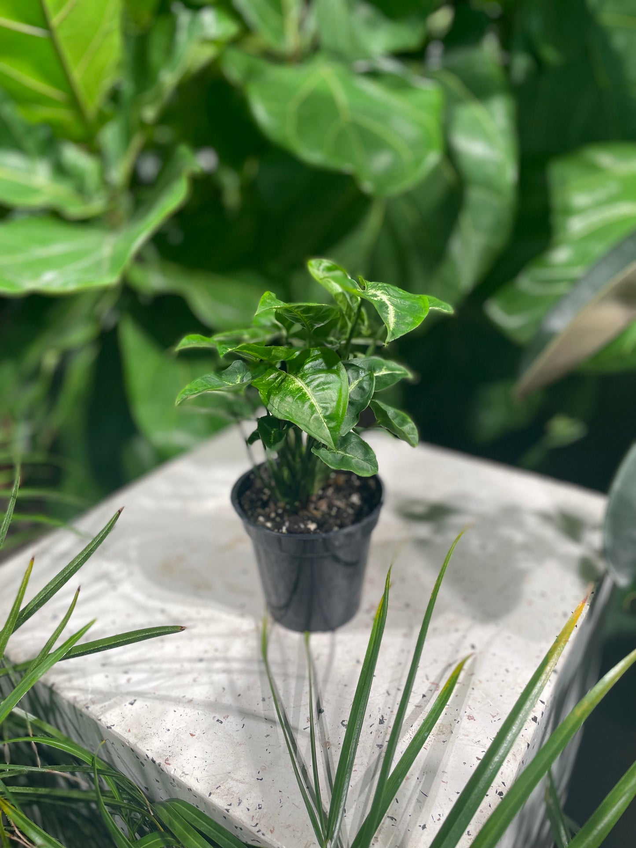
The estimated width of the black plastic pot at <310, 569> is 112 mm.
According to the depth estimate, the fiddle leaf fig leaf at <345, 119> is 763 mm from the camera.
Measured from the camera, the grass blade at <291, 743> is 502 mm away.
